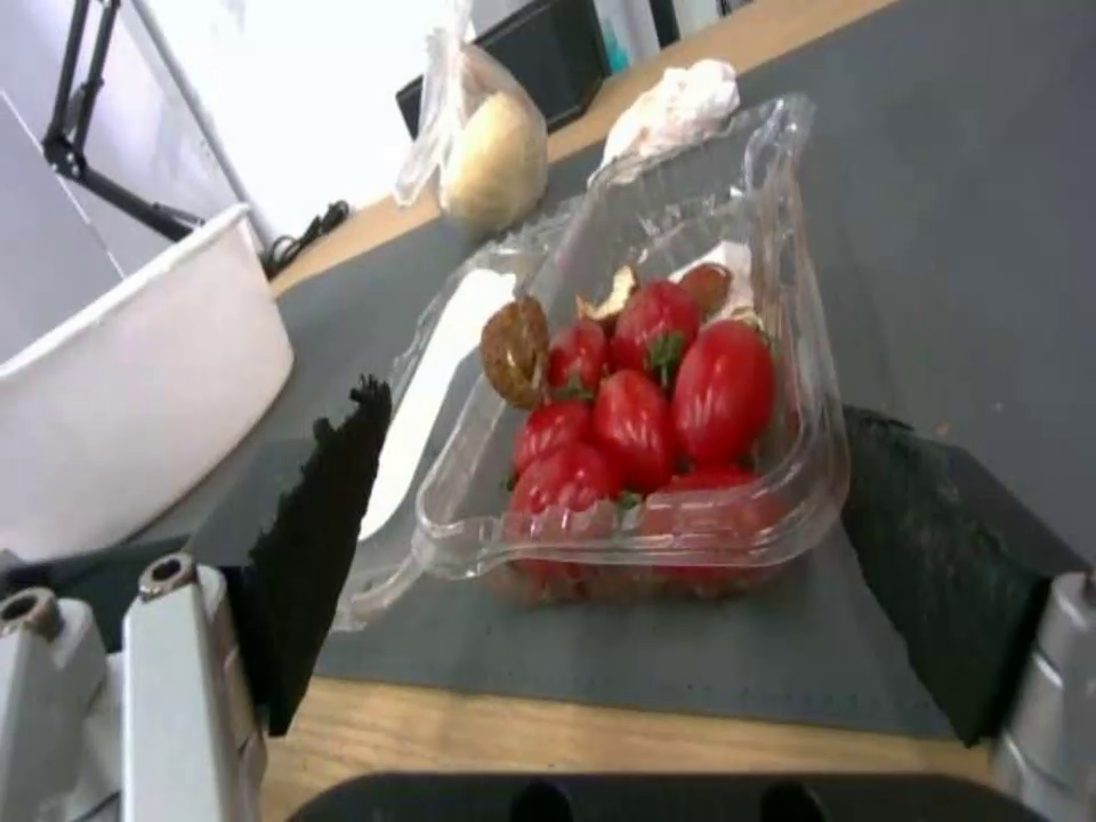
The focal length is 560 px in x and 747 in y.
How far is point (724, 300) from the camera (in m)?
0.20
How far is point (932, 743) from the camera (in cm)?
9.7
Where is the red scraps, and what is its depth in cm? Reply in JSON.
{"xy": [641, 411], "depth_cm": 15.4}
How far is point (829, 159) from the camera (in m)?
0.26
